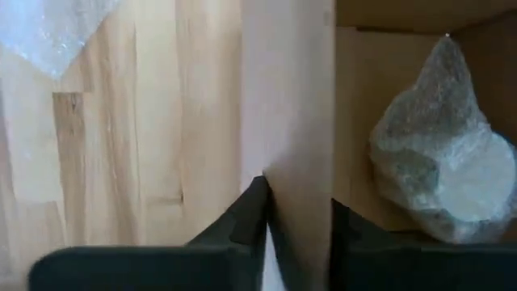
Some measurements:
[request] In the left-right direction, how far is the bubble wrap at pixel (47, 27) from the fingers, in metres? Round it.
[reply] left by 0.22 metres
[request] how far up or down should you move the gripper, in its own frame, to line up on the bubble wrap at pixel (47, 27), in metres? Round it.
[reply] up by 0.08 metres
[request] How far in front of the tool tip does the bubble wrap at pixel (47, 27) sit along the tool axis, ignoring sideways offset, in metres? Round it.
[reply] about 0.19 metres
